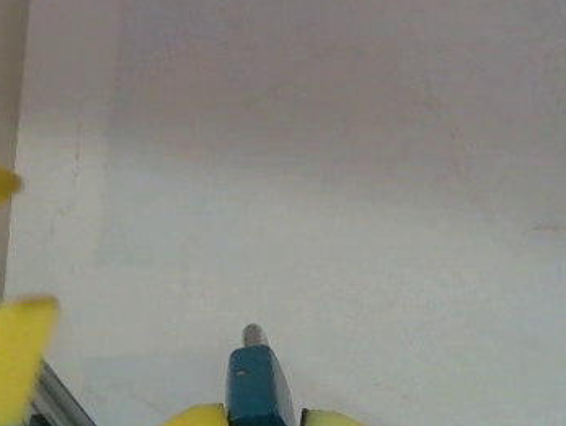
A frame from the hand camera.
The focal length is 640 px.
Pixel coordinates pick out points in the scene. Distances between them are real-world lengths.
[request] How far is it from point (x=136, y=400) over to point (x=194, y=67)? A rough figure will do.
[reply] 22 centimetres
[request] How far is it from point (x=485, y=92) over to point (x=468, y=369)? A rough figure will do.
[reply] 9 centimetres
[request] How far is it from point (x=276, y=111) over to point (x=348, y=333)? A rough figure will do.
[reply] 11 centimetres
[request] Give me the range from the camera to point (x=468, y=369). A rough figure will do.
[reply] 22 centimetres
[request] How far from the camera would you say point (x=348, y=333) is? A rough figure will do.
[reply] 26 centimetres
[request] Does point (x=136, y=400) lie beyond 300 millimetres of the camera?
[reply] yep
